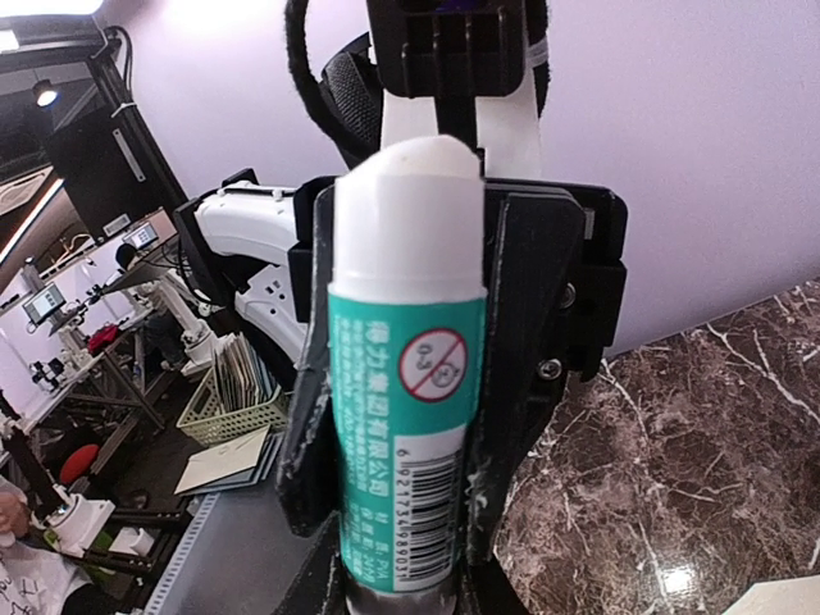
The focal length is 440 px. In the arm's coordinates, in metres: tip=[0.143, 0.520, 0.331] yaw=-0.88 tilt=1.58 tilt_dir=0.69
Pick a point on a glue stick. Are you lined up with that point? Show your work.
Glue stick: at (408, 294)
Spot straight below the gripper: (399, 531)
Error right in the picture ≈ 0.027 m
Error up in the picture ≈ -0.012 m, after correcting for the viewing angle (in raw pixels, the point is above the landing spot)
Picture right, in the arm's axes = (cos(yaw), sin(yaw)) = (cos(-0.88), sin(-0.88)) = (0.637, -0.771)
Picture up, in the arm's axes = (-sin(yaw), cos(yaw)) = (0.771, 0.637)
Move = error right · picture right + error up · picture up = 0.027 · (0.637, -0.771) + (-0.012) · (0.771, 0.637) = (0.008, -0.028) m
Target = tip + move = (0.143, 0.520) + (0.008, -0.028) = (0.151, 0.492) m
Length of the move = √(0.008² + (-0.028)²) = 0.029 m
Lined up (within 0.02 m)? 0.029 ≥ 0.02, so no
